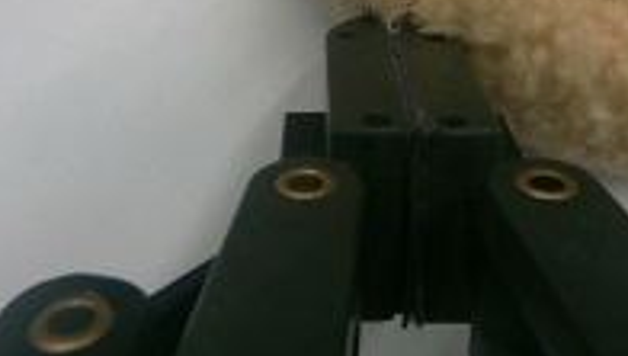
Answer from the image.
1. am i right that the surface at (187, 200) is further from camera than the surface at (405, 299)
(Y/N)
Y
2. Tell me how far into the scene the surface at (97, 14) sits, measured from the camera.
13 cm
3. Give me the range from the camera to the surface at (245, 11).
13 cm
4. Give the 3D distance separating the surface at (517, 200) and the surface at (97, 14).
9 cm
